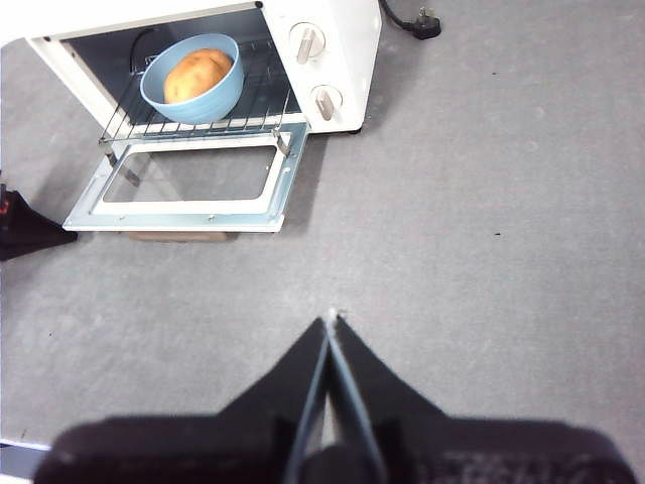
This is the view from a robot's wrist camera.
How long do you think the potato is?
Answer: 8.2 cm
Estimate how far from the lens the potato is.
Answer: 50.3 cm
